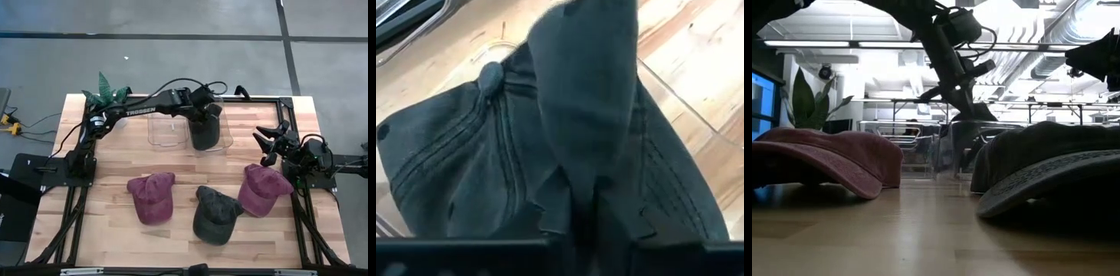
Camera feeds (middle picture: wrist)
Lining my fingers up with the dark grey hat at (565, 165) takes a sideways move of 0.008m left.
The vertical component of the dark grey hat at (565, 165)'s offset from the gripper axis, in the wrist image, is 0.012m up.
